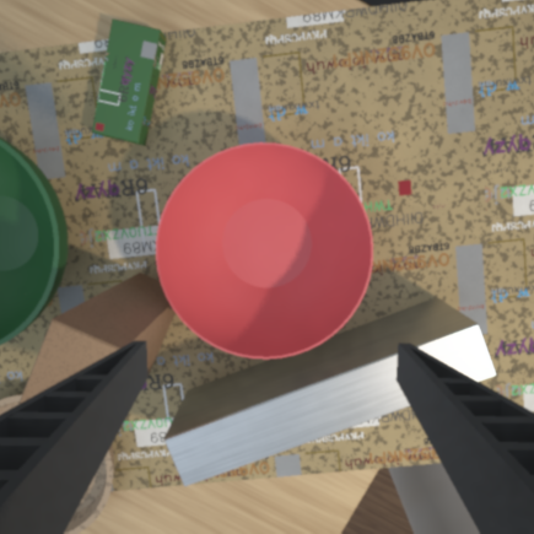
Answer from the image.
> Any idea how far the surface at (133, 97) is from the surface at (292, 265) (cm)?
about 16.5cm
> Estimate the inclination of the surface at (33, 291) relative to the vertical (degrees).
about 46°
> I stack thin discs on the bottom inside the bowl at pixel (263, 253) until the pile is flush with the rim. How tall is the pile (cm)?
about 5.6cm
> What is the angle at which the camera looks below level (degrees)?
about 80°
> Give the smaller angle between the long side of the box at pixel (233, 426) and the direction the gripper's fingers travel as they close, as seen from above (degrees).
about 22°
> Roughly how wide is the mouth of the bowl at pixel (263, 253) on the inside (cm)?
about 13.3cm
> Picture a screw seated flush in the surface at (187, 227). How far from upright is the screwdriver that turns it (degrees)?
about 56°
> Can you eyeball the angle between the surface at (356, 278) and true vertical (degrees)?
about 16°
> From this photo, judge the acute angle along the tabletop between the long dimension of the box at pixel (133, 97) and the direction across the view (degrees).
about 77°
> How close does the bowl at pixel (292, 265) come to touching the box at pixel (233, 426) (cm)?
about 1.7cm
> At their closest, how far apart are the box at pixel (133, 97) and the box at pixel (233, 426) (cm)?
about 18.6cm
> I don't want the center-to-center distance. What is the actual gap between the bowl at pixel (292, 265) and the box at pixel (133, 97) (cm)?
about 5.6cm
